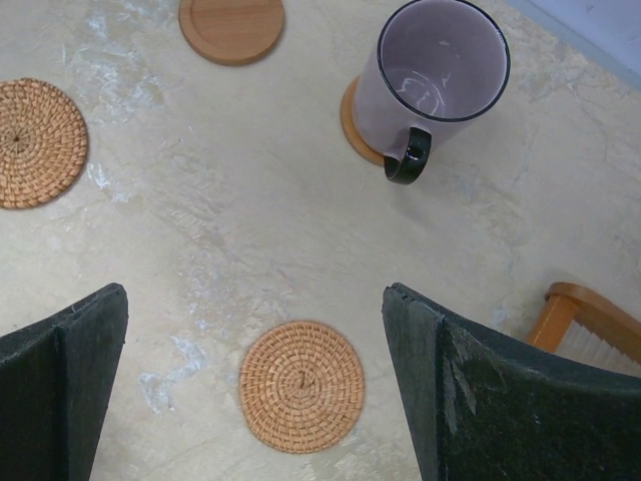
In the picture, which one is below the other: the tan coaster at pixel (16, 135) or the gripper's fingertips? the gripper's fingertips
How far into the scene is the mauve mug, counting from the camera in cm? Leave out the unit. 35.8
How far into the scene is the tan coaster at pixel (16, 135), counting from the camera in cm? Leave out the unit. 34.4
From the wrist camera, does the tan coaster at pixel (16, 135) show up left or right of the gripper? left
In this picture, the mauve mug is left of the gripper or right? right
